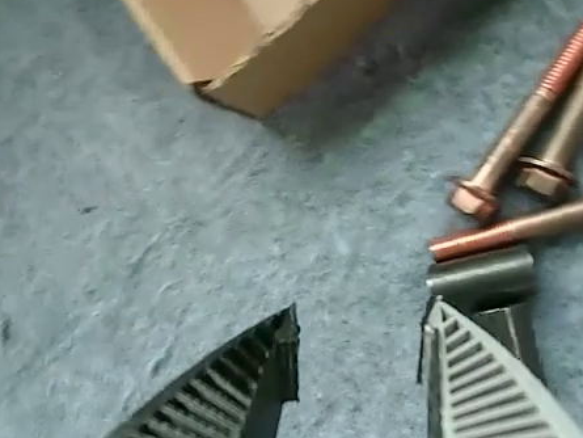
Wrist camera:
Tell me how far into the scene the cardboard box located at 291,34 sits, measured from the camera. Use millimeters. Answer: ~189 mm
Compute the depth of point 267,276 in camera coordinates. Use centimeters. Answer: ~23.2 cm
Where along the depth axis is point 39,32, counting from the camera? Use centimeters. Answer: ~28.0 cm
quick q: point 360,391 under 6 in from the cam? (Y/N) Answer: N
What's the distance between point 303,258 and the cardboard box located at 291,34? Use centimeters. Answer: ~8.3 cm
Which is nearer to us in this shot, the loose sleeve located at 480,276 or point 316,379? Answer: The loose sleeve located at 480,276
